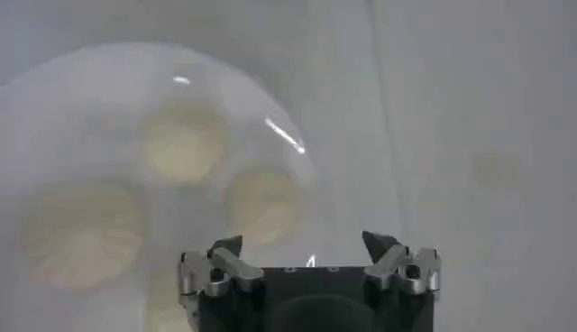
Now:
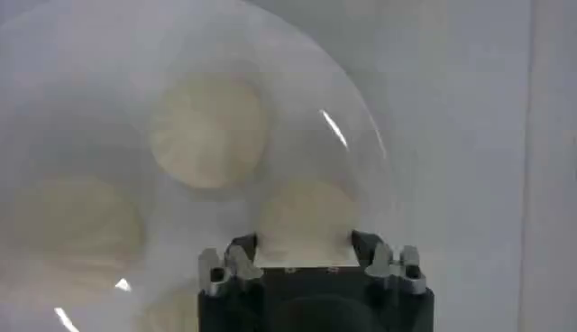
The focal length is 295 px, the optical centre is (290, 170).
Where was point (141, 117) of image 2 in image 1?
[132, 136]
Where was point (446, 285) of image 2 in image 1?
[359, 236]
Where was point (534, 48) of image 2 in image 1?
[381, 77]
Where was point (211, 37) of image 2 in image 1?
[178, 77]
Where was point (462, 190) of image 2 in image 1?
[357, 171]
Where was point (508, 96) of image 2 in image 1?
[373, 108]
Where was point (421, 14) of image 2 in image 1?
[311, 58]
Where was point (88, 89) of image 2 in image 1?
[90, 117]
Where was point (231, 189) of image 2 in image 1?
[204, 183]
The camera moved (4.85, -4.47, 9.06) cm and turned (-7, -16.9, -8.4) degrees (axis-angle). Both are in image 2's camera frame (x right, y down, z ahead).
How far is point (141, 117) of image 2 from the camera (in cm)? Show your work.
Same point in image 1: (132, 136)
Lens distortion: small
Corrected for the turn = (132, 136) rotated by (7, 16.9, 8.4) degrees = (237, 89)
Shift in x = 237 - 141 = 96 px
Pixels from centre = 237 - 290 = -53 px
Depth = (focal length × move right - pixels from centre × move ahead) / shift = (295 × 4.85 - (-53) × 9.06) / 96 = (1430.75 - (-480.18)) / 96 = 1910.93 / 96 = 19.9 cm
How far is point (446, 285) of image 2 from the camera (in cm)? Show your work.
Same point in image 1: (359, 236)
Lens distortion: small
Corrected for the turn = (359, 236) rotated by (7, 16.9, 8.4) degrees = (448, 221)
Shift in y = 221 - 285 = -64 px
Pixels from centre = 221 - 170 = 51 px
Depth = (focal length × move down - pixels from centre × move ahead) / shift = (295 × (-4.47) - 51 × 9.06) / (-64) = (-1318.65 - 462.06) / (-64) = -1780.71 / (-64) = 27.8 cm
